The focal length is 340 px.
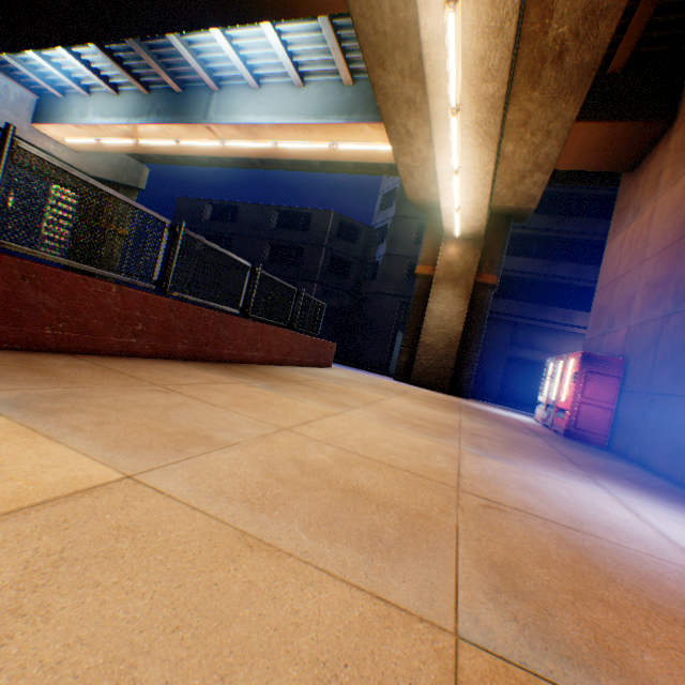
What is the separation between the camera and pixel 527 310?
22.7 metres

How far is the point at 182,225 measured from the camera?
562 cm

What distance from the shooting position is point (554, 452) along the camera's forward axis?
533cm

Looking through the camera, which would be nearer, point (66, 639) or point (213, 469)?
point (66, 639)

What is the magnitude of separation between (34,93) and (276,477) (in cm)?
2317

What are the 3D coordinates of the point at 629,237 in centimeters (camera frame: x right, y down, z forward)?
(747, -274, 891)

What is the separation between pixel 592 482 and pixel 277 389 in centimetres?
405

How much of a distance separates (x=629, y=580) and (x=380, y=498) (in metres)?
1.30

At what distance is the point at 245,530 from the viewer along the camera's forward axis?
4.57 feet

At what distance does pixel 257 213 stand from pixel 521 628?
108ft

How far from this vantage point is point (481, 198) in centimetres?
1038

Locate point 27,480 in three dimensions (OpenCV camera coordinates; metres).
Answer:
(-1.27, 0.55, 1.38)

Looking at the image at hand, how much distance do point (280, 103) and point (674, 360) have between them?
41.9 ft

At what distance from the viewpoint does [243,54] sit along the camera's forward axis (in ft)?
35.6

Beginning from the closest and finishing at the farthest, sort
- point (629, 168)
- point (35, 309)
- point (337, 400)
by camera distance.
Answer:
point (35, 309)
point (337, 400)
point (629, 168)

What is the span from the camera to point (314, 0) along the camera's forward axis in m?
7.07

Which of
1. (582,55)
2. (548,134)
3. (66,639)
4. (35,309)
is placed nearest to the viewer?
(66,639)

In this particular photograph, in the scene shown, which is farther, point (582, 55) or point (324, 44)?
point (324, 44)

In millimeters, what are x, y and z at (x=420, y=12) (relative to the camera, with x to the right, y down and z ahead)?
(1212, -5155, 5348)

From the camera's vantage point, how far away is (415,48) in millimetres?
6672

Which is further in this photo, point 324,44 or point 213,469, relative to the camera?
point 324,44

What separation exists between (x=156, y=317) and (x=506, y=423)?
747 centimetres

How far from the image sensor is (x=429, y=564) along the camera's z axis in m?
1.46
